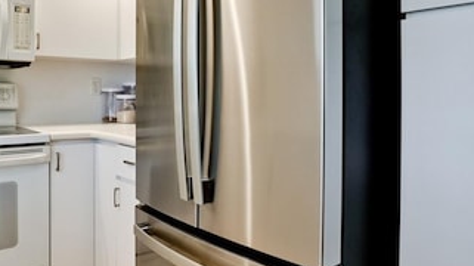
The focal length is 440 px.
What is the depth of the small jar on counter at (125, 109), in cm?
287.5
